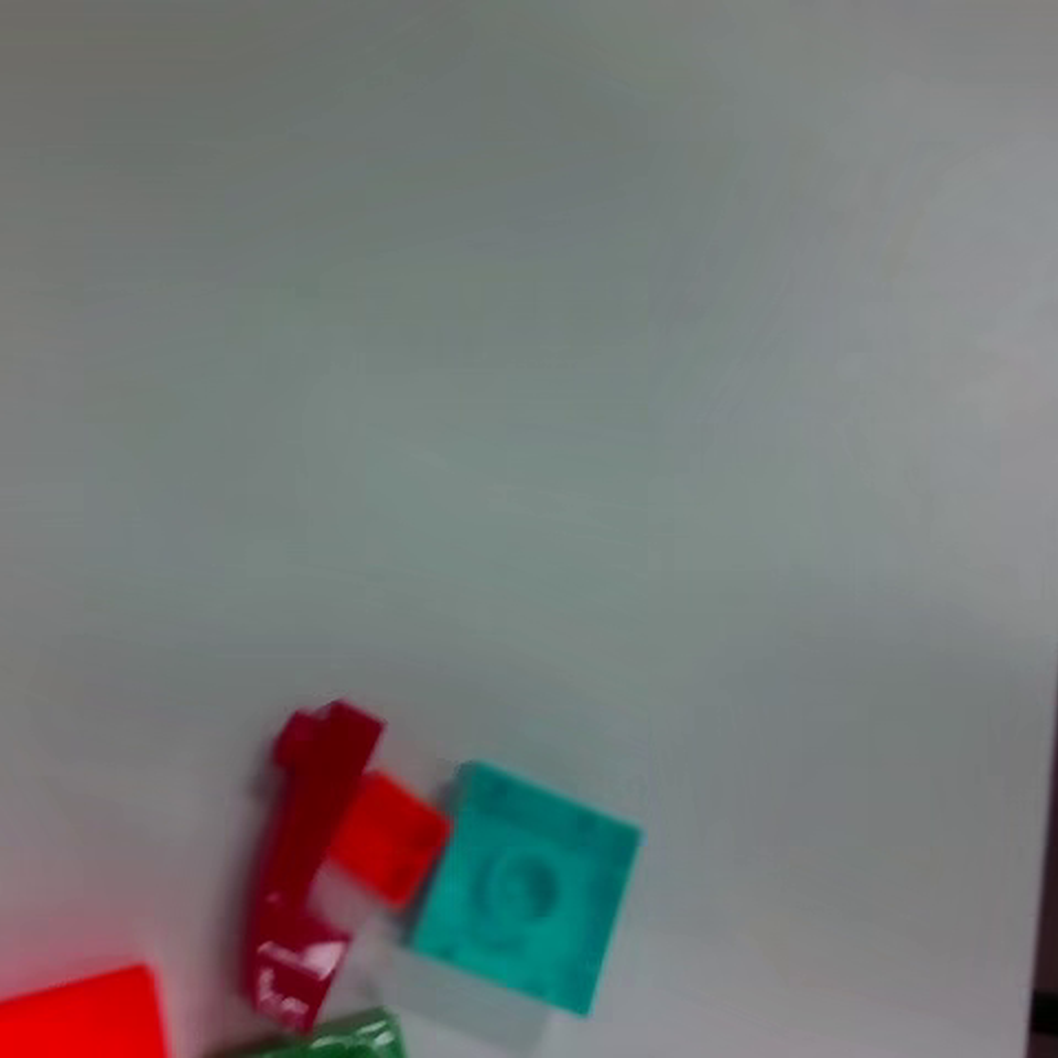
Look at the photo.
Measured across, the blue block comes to 0.031 m.
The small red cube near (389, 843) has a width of 0.016 m.
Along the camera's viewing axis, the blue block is 0.222 m out.
